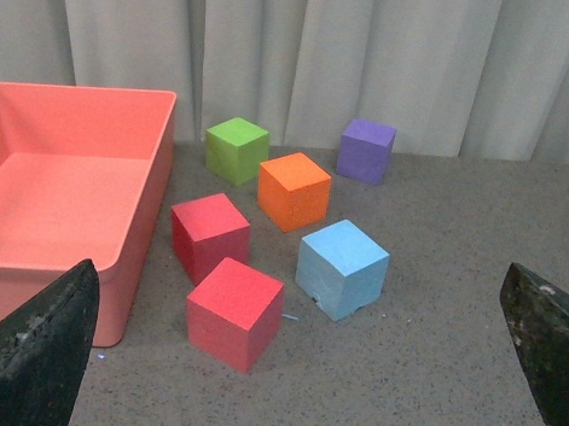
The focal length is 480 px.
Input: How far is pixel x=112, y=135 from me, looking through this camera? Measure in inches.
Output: Roughly 24.7 in.
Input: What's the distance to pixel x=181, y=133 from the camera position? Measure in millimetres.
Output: Pixel x=181, y=133 sits about 705 mm away.
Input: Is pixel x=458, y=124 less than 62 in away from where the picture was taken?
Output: Yes
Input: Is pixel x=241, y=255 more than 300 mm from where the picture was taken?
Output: Yes
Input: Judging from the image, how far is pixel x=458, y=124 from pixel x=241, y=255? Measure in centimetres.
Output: Roughly 41.3 cm.
